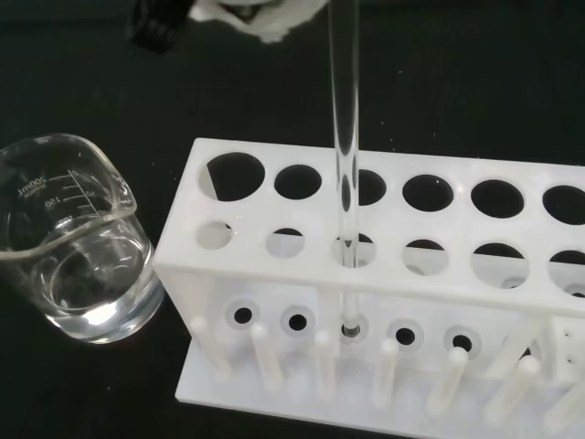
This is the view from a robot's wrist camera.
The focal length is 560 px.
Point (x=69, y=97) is 0.0 centimeters above the table.
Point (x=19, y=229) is 5.9 centimeters above the table.
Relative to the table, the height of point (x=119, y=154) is 0.0 centimeters.
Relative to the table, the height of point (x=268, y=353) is 5.1 centimeters.
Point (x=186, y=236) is 8.7 centimeters above the table.
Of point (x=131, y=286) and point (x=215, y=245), point (x=215, y=245) is higher.
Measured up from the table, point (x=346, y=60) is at 17.8 centimeters.
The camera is 28.4 centimeters above the table.
